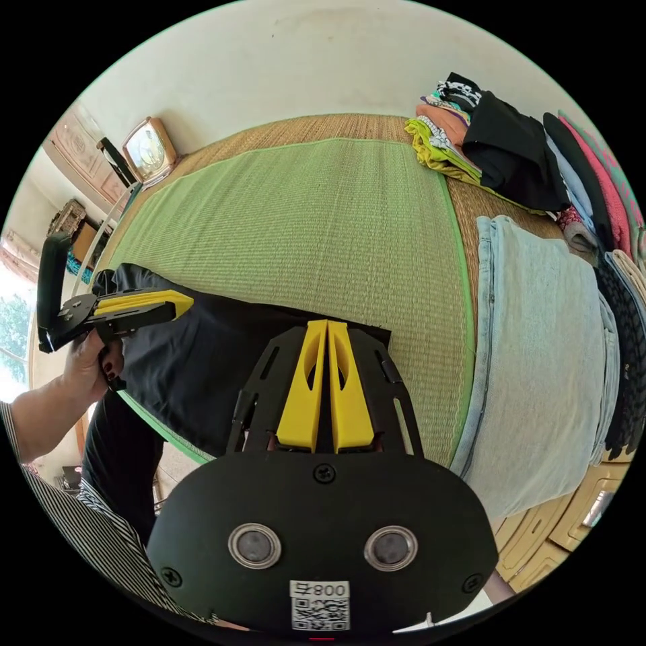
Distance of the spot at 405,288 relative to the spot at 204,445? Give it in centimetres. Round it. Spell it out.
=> twenty-nine centimetres
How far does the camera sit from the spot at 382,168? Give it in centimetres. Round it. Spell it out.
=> twenty-five centimetres
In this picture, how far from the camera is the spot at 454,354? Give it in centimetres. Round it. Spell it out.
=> sixteen centimetres
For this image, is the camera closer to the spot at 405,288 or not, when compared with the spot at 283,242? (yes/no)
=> yes
